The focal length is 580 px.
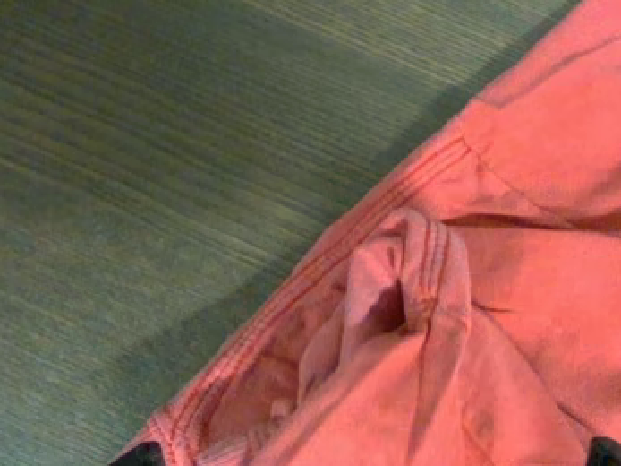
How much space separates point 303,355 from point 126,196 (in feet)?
0.319

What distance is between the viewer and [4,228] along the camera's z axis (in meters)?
0.239

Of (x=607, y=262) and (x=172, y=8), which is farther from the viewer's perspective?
(x=172, y=8)

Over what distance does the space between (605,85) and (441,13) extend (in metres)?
0.079

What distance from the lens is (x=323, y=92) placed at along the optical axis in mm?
250

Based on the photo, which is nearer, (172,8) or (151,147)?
(151,147)

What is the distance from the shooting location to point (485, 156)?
0.765ft

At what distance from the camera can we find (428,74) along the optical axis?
249 millimetres

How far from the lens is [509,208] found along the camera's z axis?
22.7 centimetres

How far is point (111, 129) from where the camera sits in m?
0.250

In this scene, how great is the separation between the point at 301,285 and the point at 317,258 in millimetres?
12

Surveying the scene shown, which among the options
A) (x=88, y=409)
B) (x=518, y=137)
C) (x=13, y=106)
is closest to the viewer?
(x=88, y=409)

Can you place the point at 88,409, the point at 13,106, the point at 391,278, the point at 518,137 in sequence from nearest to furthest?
the point at 391,278 < the point at 88,409 < the point at 518,137 < the point at 13,106

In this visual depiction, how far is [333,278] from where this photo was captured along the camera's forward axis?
21.3 cm

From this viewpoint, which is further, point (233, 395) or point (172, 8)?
point (172, 8)

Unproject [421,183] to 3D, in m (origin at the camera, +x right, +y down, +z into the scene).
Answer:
(0.044, -0.019, 0.229)

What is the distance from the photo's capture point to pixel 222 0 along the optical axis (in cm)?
26.7

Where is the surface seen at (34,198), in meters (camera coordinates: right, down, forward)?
(-0.107, -0.013, 0.242)

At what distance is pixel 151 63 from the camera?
259 mm

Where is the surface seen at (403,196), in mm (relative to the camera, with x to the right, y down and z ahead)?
(37, -14, 227)

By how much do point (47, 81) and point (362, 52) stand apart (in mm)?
132

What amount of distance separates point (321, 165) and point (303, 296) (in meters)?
0.057

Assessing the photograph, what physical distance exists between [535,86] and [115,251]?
18.4 centimetres
